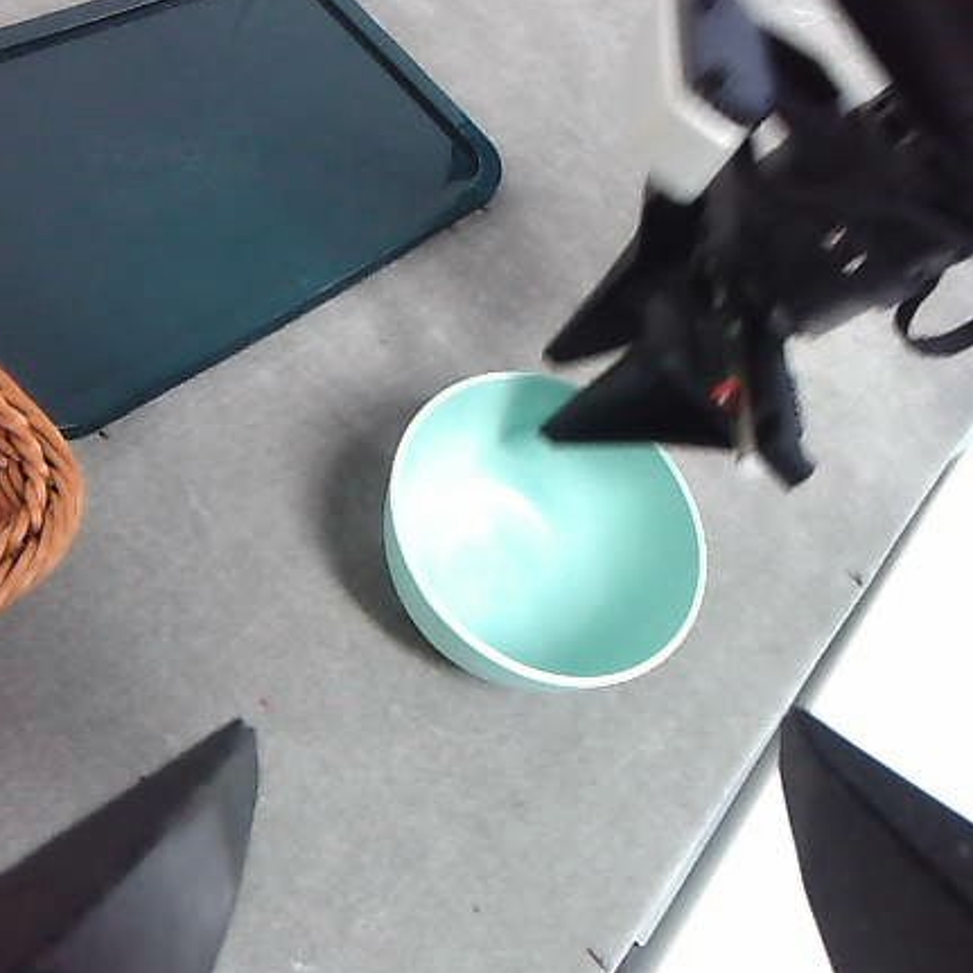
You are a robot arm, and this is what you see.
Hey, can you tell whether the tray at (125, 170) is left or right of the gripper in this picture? left
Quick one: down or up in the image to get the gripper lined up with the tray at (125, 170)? up
